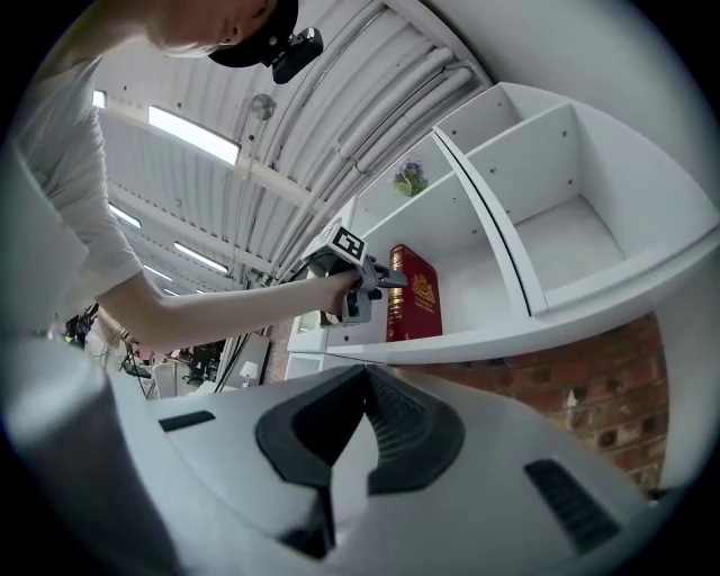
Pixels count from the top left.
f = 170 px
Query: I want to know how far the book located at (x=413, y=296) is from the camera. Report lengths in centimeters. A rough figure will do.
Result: 40 centimeters
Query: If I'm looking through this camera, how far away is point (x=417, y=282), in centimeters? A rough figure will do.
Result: 43 centimeters
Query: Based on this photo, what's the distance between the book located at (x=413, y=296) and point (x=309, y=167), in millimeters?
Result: 1777 millimeters
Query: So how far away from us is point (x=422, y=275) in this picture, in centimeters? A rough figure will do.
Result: 46 centimeters
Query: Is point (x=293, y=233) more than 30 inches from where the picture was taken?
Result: Yes
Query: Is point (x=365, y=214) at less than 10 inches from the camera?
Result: No
